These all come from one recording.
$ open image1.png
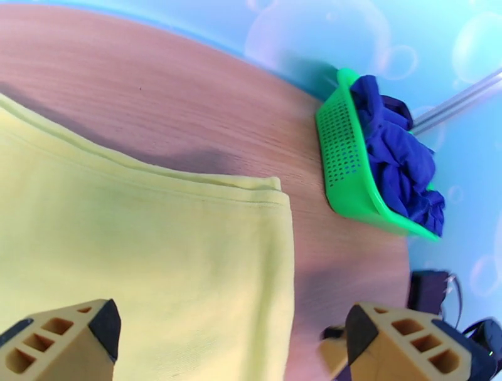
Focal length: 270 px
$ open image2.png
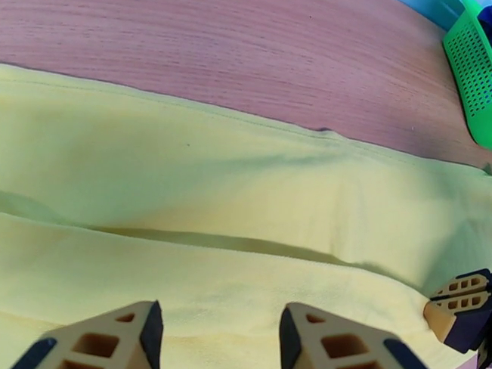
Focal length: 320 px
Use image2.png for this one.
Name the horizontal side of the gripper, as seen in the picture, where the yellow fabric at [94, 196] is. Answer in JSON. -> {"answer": "left"}
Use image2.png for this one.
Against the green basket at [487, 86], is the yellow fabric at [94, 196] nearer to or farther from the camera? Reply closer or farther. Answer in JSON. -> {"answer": "closer"}
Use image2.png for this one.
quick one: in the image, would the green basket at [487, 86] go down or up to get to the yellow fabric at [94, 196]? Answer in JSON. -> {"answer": "down"}
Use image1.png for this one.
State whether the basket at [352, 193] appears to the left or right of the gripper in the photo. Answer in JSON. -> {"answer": "right"}
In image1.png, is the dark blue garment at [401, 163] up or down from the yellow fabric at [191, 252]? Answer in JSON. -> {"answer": "up"}
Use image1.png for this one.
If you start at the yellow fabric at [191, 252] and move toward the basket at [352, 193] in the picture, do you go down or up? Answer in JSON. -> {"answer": "up"}
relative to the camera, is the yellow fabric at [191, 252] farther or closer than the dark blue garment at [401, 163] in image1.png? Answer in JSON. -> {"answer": "closer"}
